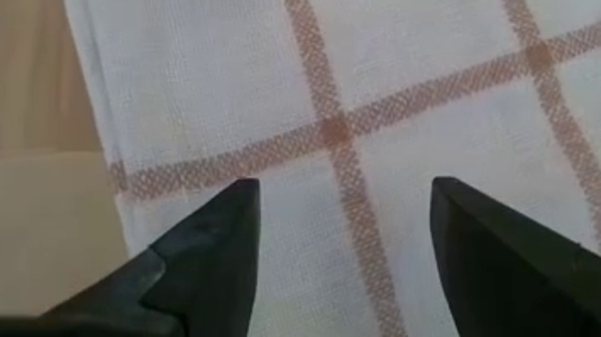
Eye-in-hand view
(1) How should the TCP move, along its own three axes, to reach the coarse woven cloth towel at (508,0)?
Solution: 0.043 m right / 0.034 m up / 0.048 m forward
